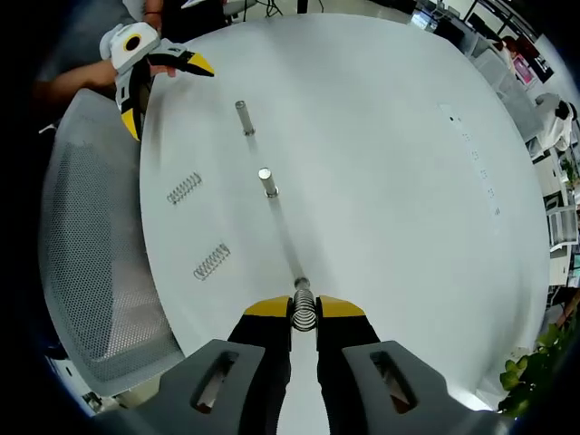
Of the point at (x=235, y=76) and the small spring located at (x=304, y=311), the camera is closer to the small spring located at (x=304, y=311).
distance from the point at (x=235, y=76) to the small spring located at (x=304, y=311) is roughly 14 inches
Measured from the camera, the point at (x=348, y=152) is 9 inches away.
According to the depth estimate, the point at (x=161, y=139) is 9 inches from the camera.
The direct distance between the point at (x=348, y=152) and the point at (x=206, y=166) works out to 7 inches.
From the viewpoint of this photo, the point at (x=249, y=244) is 8 inches away.
